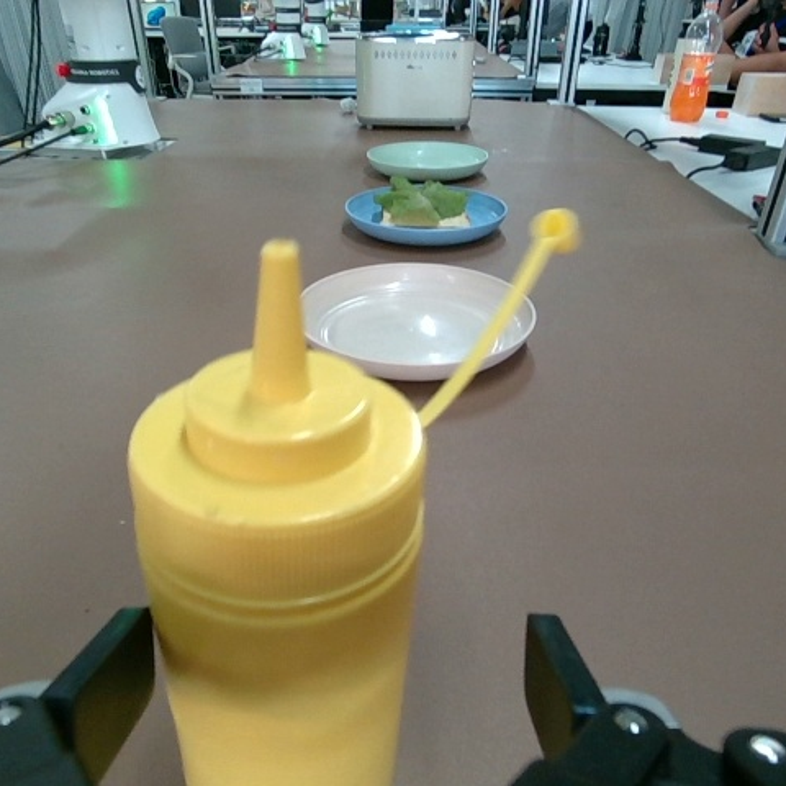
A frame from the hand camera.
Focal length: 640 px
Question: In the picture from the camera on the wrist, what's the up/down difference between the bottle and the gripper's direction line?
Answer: Up by 4.1 cm.

